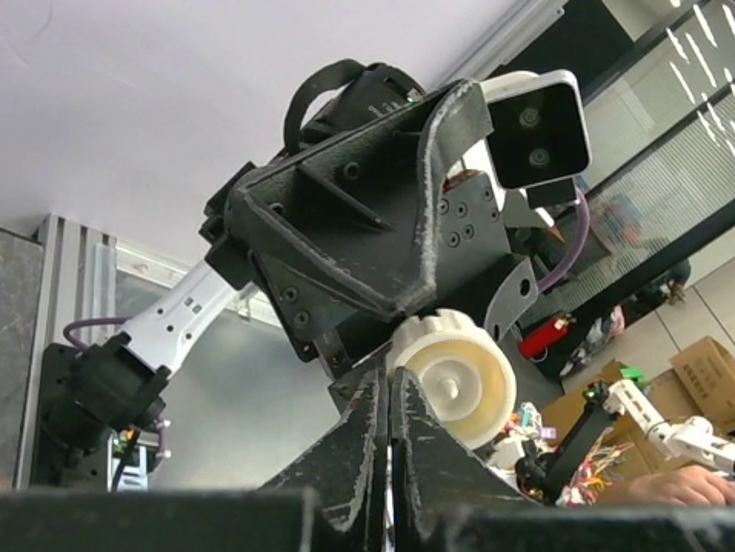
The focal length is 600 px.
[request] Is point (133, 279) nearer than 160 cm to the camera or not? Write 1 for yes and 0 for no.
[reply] 1
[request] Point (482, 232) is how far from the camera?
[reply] 25.0 cm
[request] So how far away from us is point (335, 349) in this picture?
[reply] 23.2 cm
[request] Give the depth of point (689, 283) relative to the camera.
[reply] 367.5 cm
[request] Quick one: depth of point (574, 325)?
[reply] 396.0 cm
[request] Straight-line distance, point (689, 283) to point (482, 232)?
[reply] 395.5 cm
